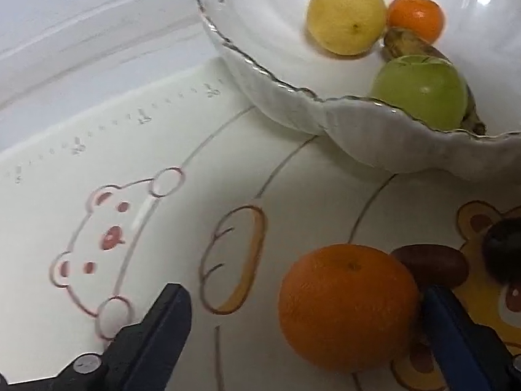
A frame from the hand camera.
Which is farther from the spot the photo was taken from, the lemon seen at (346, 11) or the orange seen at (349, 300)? the lemon
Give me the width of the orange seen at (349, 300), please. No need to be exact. Maybe 44 mm.
